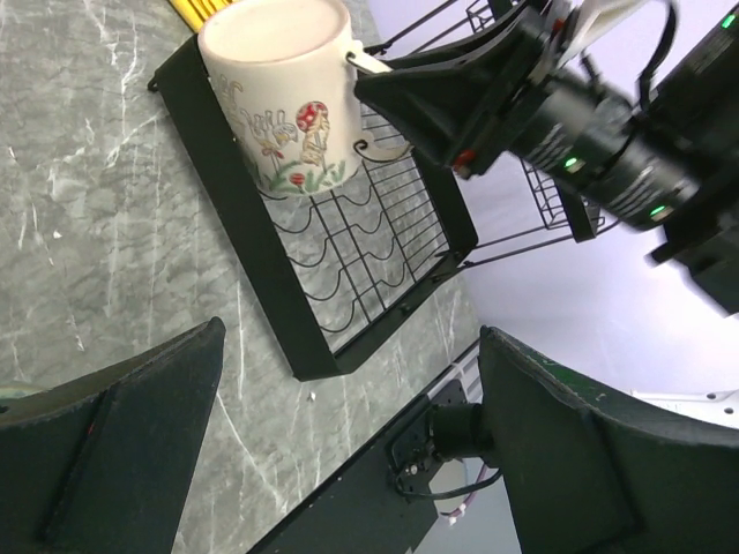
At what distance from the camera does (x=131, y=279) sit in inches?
12.47

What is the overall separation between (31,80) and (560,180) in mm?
350

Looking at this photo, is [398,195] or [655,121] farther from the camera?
[398,195]

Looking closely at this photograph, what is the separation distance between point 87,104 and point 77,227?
97mm

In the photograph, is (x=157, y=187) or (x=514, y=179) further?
(x=514, y=179)

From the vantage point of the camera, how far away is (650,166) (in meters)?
0.250

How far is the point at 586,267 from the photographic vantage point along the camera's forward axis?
70.4 cm

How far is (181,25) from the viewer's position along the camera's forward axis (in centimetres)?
41.4

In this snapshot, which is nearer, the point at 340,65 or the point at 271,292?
the point at 340,65

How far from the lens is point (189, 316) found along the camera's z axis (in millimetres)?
345

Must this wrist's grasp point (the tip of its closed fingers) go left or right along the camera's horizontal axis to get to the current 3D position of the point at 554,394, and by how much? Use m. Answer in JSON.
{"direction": "right", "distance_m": 0.043}

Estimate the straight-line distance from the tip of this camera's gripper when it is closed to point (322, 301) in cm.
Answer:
29.5

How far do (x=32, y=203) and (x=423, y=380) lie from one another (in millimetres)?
452

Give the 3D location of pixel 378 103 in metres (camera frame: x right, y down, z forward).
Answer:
(0.007, -0.115, 0.294)

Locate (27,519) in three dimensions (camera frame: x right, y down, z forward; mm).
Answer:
(-51, 36, 67)

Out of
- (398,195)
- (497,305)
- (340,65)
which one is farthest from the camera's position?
(497,305)

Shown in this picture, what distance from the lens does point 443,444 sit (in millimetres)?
528

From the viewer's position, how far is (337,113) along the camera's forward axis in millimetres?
311

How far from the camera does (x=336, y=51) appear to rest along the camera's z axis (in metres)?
0.285

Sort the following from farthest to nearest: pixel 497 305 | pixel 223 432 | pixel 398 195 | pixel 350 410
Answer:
pixel 497 305
pixel 398 195
pixel 350 410
pixel 223 432

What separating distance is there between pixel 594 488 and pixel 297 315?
30.0 cm

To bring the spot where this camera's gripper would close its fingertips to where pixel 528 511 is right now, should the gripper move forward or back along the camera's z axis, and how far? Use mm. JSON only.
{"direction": "back", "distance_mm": 47}

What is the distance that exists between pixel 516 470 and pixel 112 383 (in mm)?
94

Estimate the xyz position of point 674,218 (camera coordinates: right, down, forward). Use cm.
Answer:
(18.8, -3.7, 27.3)

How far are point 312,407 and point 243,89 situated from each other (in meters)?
0.277

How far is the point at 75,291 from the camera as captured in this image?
0.286 metres

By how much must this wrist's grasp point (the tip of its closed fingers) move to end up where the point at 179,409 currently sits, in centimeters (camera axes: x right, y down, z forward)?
(-4.2, 1.5, -3.4)
